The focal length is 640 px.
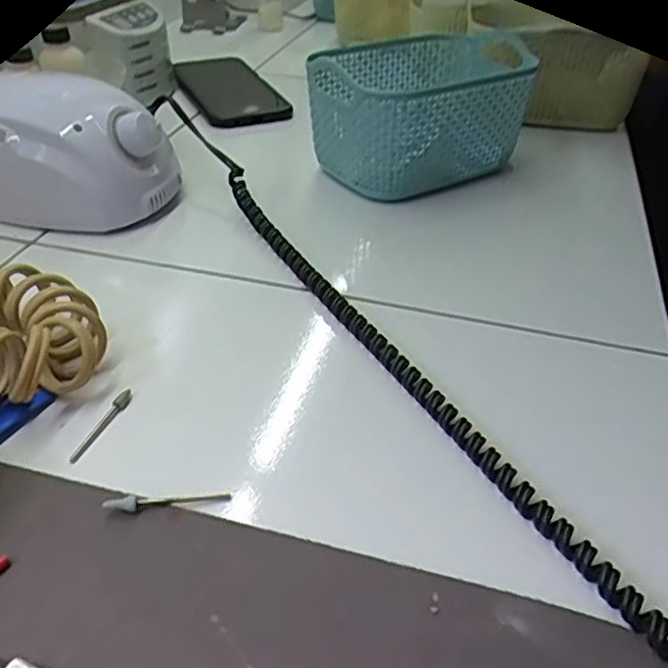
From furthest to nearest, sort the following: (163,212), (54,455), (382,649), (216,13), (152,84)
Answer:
(216,13) → (152,84) → (163,212) → (54,455) → (382,649)

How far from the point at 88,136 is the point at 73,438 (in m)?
0.213

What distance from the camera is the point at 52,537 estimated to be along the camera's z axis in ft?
0.811

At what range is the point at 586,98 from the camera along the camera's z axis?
60.2 cm

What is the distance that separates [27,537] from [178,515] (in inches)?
2.24

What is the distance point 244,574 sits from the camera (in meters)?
0.234

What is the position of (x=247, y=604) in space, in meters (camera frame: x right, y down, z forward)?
(-0.030, 0.095, 0.226)

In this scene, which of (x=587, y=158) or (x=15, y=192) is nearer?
(x=15, y=192)

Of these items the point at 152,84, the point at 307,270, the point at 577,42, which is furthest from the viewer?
the point at 152,84

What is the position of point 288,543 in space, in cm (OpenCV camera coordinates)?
(-1.7, 8.0, 24.6)

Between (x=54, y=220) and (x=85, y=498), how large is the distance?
0.771ft

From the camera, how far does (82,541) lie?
246 millimetres

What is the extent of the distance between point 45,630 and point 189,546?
0.054 metres

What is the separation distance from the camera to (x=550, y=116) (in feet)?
1.938

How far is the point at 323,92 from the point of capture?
1.499 ft

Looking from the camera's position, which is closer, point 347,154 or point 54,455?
point 54,455

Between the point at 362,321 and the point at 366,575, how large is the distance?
147 mm

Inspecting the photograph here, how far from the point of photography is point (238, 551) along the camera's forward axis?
0.242m

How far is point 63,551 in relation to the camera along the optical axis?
0.795ft

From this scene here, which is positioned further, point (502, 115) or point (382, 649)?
point (502, 115)

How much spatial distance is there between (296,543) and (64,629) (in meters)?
0.084

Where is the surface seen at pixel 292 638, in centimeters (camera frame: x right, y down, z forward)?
(-1.4, 10.3, 21.8)

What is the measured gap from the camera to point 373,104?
423mm
